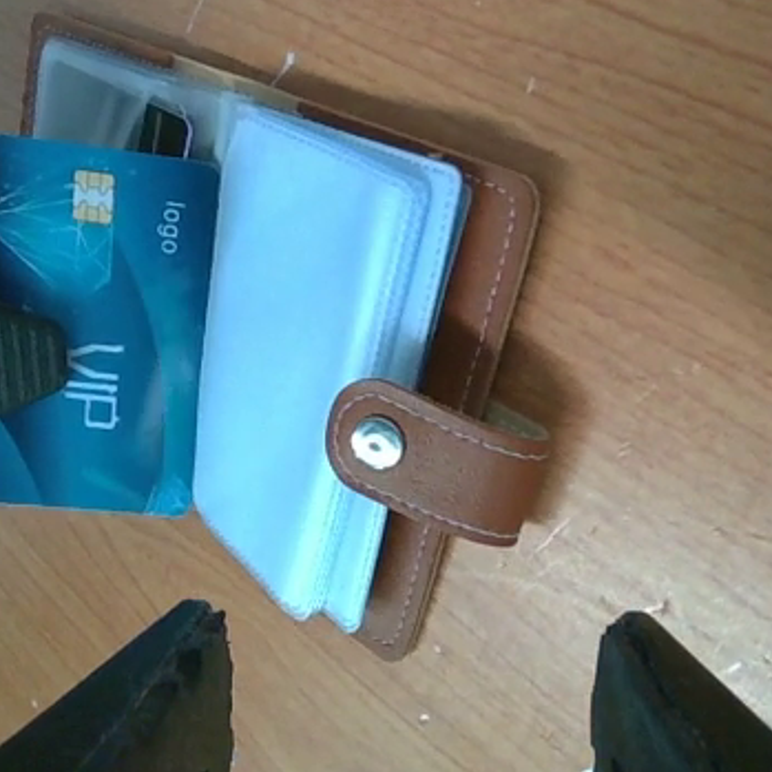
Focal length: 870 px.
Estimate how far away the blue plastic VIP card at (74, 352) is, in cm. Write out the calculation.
Physical size ≈ 8.2 cm
Edges: (61, 506), (92, 147)
Apparent size = √((92 - 61)² + (506 - 147)²) = 360 px
Distance from the camera = focal length · physical size / apparent size = 870 · 8.2 / 360 = 19.8 cm
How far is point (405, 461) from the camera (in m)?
0.149
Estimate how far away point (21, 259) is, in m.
0.185
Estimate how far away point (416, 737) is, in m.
0.184
